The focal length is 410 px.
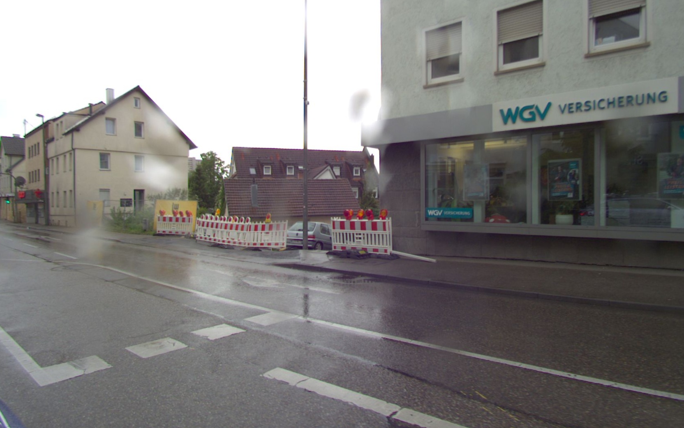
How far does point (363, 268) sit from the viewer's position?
9.91 meters

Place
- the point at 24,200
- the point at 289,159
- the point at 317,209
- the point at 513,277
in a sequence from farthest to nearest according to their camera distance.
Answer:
the point at 289,159, the point at 24,200, the point at 317,209, the point at 513,277

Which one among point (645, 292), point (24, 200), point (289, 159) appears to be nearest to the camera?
point (645, 292)

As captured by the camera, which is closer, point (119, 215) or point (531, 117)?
point (531, 117)

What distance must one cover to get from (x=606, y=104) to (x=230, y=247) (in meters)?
13.5

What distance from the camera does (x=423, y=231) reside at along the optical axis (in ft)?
37.7

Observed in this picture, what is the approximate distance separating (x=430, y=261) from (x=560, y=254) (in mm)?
2891

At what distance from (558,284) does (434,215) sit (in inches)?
150

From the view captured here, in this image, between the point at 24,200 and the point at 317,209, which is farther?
the point at 24,200

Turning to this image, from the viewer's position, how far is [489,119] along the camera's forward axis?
32.1 feet

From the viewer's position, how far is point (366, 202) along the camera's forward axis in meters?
46.7

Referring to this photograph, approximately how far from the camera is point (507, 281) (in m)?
10.1

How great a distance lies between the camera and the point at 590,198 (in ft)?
29.3

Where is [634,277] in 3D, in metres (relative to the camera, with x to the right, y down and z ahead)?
(5.66, 1.18, 8.26)

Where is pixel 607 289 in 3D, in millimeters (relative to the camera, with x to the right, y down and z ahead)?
(4459, 1233, 7159)

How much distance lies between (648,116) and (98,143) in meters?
35.4

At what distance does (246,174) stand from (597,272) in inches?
1685

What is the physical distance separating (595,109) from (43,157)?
46509 millimetres

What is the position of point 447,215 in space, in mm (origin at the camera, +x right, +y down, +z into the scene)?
(2721, 30, 10756)

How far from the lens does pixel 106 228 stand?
27.5m

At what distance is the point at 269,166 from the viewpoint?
48.6 meters

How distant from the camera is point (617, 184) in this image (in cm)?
865
